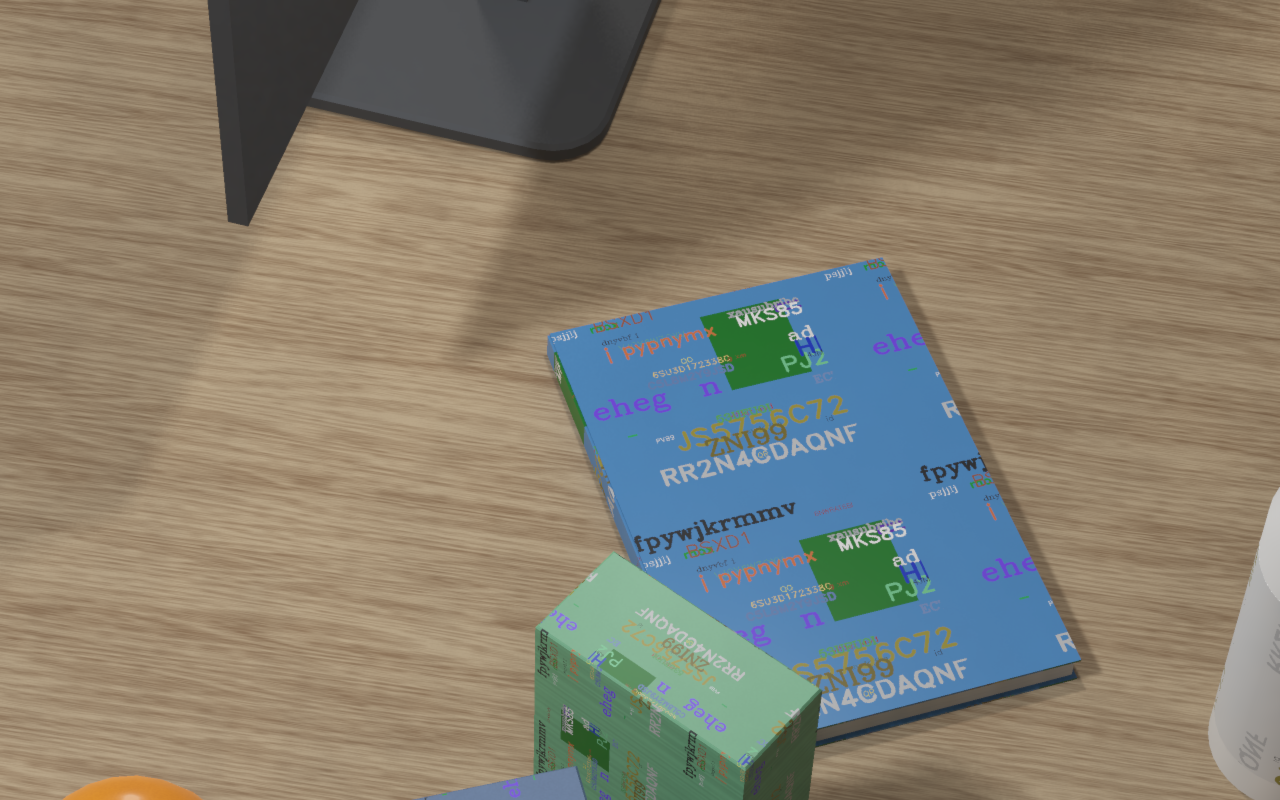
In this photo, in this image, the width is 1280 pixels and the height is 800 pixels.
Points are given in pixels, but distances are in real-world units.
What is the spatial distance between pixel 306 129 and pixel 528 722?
1.057 feet

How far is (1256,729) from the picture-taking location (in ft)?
4.118

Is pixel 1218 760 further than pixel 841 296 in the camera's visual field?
No

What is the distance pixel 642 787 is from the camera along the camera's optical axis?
1.129 m

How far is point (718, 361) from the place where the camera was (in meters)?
1.394

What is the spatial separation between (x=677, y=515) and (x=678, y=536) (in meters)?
0.010

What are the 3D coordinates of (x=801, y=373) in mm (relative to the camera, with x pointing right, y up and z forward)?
(65, 11, 1391)

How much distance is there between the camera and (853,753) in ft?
4.237

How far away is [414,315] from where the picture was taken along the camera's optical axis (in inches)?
55.97

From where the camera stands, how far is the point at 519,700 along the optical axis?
1.302 m

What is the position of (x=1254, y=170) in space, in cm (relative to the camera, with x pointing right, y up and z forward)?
(26.6, 9.9, 148.9)

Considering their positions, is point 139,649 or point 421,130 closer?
point 139,649

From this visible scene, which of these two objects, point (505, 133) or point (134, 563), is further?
point (505, 133)

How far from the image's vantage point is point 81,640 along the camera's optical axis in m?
1.313

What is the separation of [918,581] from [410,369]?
0.230 meters

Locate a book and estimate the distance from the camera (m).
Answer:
(816,494), 1.352 m

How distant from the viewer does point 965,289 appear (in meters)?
1.440

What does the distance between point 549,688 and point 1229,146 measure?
0.510 meters
